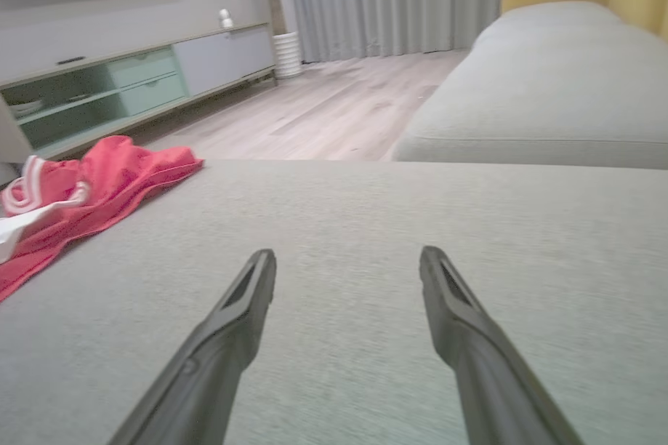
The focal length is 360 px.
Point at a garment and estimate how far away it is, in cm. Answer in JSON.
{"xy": [95, 190], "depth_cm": 41.3}
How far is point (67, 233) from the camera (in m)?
0.37
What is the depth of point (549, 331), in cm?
18.4
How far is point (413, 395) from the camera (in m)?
0.17
